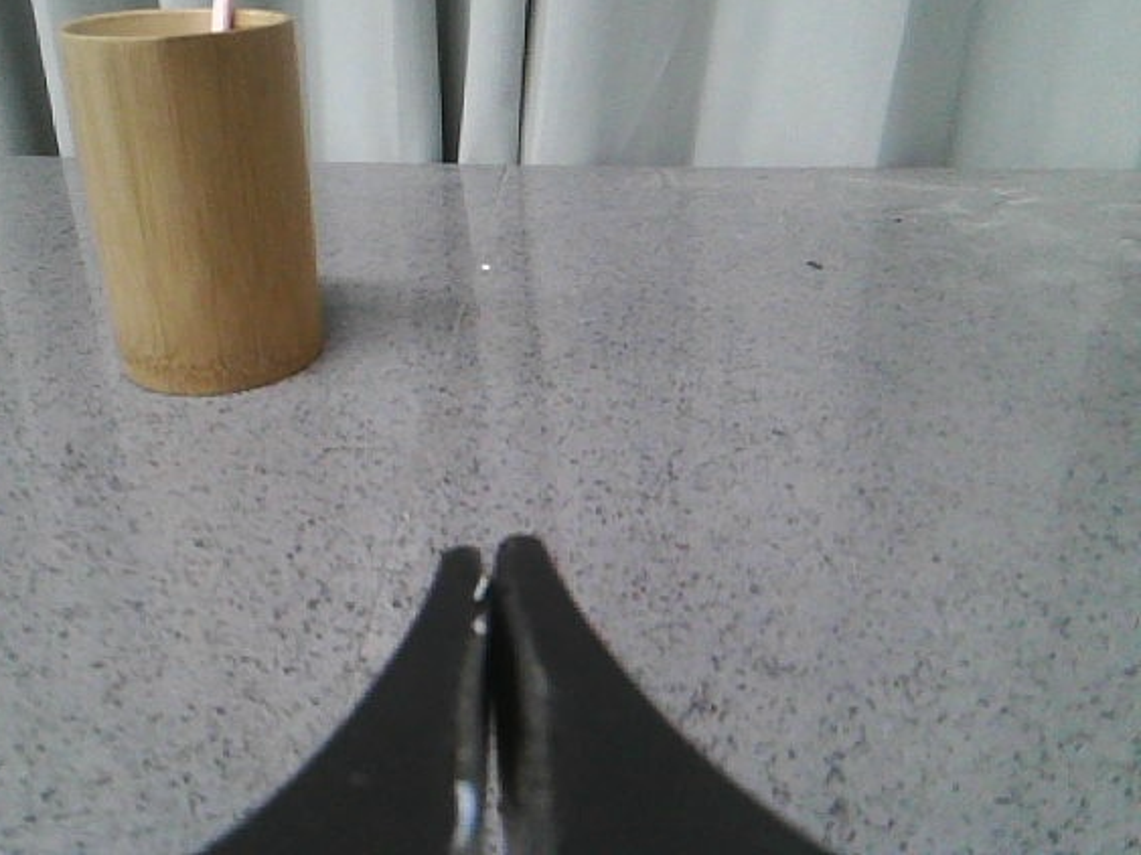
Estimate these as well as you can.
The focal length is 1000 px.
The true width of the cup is 3 inches.
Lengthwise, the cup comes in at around 6 inches.
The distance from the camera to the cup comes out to 13 inches.
